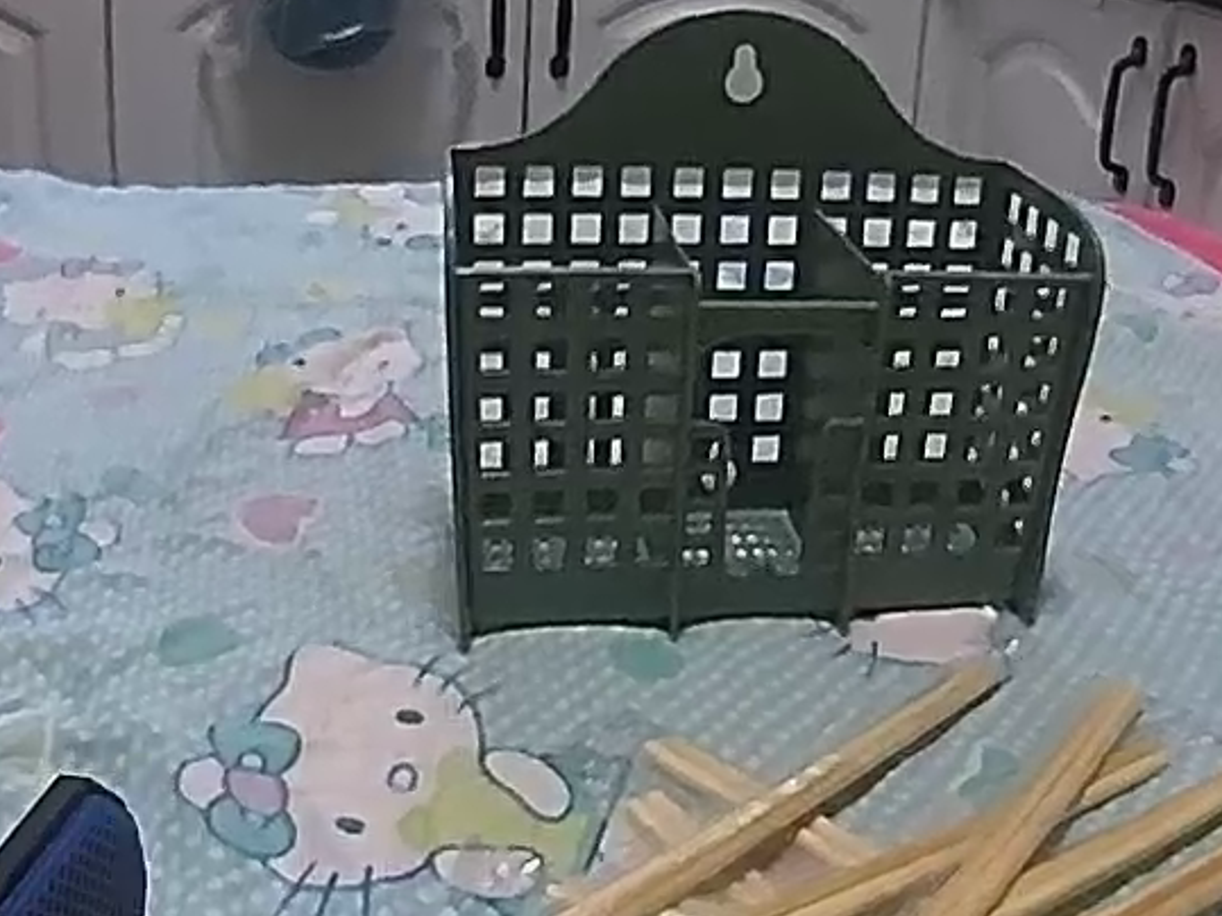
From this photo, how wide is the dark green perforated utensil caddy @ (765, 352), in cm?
17.6

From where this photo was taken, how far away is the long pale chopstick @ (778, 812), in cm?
30.7

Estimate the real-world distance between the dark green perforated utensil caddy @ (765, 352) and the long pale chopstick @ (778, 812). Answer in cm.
12.1

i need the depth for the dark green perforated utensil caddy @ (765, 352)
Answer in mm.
366

